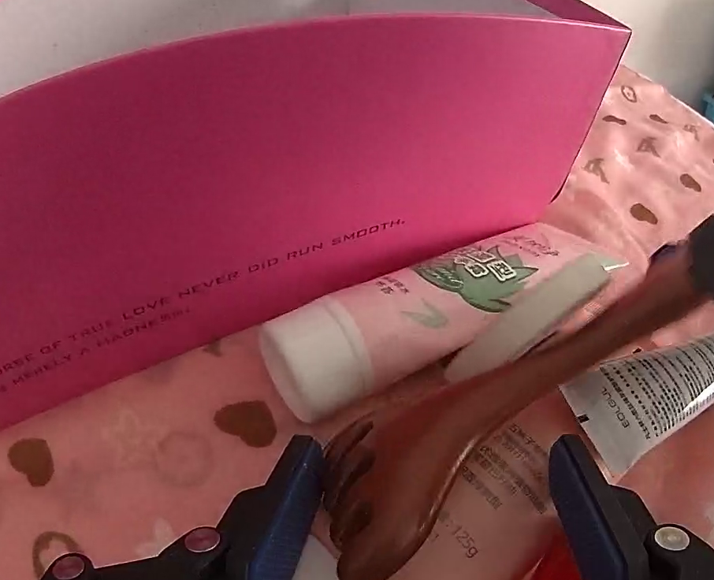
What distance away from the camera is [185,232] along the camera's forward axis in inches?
5.02

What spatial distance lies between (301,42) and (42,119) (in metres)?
0.06

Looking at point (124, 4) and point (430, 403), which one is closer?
point (430, 403)

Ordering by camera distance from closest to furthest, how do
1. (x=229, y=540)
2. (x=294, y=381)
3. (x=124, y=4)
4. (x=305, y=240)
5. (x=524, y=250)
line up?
(x=229, y=540), (x=294, y=381), (x=305, y=240), (x=524, y=250), (x=124, y=4)

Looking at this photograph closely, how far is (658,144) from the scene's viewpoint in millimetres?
297

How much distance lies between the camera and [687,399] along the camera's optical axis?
0.402ft

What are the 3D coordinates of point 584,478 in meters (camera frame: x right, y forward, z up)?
(0.044, 0.084, -0.038)

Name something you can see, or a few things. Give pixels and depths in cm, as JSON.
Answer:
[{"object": "pink box", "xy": [199, 239], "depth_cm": 13.1}, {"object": "pink tube", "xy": [491, 554], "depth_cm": 9.7}, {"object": "wooden comb", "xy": [436, 459], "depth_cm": 10.0}]

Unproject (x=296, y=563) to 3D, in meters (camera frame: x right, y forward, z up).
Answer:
(-0.014, 0.087, -0.055)

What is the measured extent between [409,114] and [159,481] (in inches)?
5.21

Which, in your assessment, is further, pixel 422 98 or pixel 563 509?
pixel 422 98

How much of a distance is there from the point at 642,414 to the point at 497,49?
4.60 inches

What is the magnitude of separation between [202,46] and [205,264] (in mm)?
66

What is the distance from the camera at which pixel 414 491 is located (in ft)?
0.31

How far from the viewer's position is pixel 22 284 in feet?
0.35

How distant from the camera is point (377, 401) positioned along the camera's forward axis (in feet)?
0.47

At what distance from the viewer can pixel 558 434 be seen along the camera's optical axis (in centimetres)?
11.8

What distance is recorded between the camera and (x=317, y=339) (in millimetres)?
135
